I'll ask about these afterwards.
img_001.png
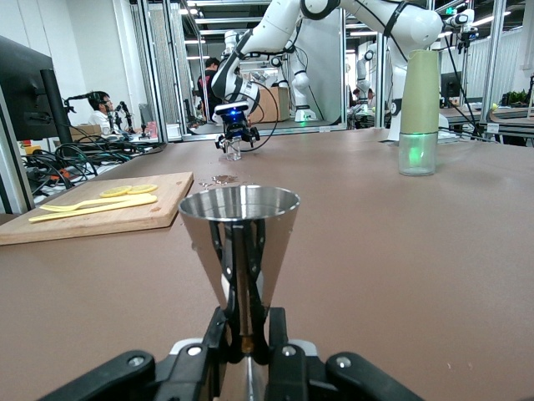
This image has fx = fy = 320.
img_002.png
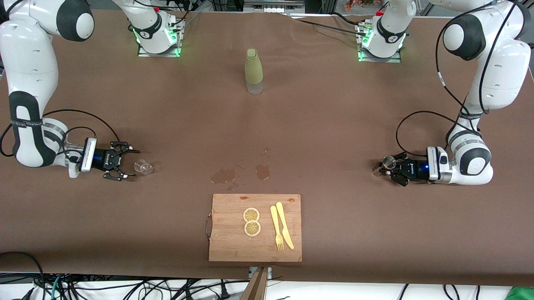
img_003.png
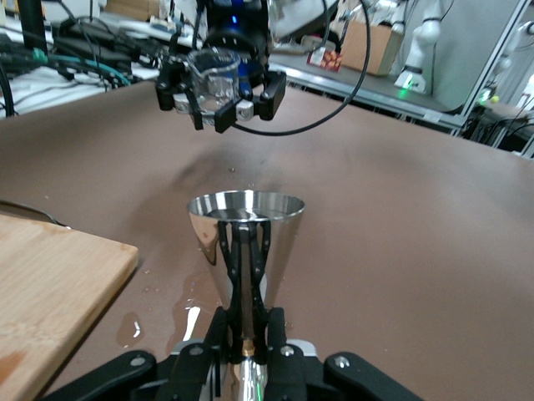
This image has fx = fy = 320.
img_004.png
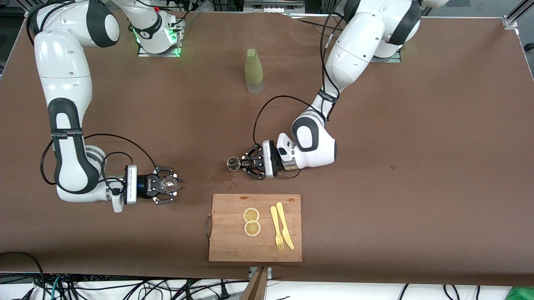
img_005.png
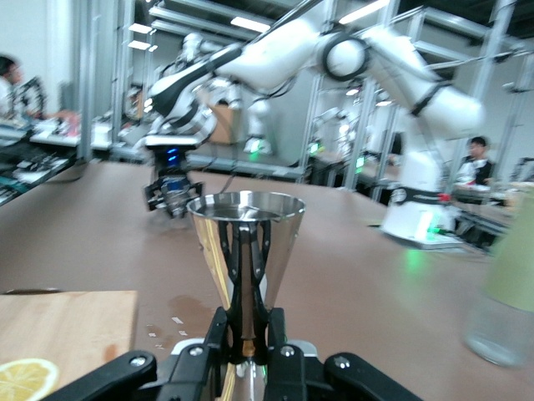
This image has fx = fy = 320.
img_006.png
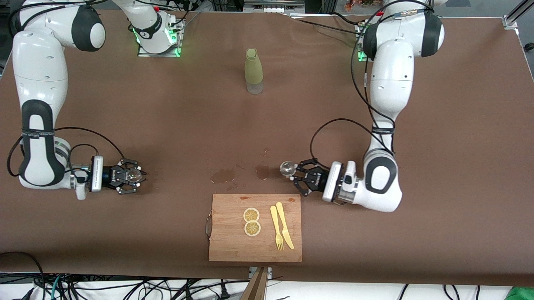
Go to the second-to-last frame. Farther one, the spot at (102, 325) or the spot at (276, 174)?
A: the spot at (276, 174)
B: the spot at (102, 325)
A
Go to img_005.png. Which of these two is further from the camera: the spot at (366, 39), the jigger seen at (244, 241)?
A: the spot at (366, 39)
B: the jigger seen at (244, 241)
A
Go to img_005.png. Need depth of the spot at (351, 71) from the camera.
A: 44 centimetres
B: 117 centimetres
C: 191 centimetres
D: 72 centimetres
D
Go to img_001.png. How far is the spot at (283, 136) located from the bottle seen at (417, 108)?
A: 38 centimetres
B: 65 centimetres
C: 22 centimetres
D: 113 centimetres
D
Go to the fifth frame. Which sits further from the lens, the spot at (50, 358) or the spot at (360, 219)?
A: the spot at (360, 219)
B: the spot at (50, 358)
A
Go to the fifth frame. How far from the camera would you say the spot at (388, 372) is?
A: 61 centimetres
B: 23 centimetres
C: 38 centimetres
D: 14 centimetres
C
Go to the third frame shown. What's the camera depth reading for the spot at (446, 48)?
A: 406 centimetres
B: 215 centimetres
B
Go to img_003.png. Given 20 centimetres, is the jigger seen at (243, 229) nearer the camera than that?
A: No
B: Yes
B
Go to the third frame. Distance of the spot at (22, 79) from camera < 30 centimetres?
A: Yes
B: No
B
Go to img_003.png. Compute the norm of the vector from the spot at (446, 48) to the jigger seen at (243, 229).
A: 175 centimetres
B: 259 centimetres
B
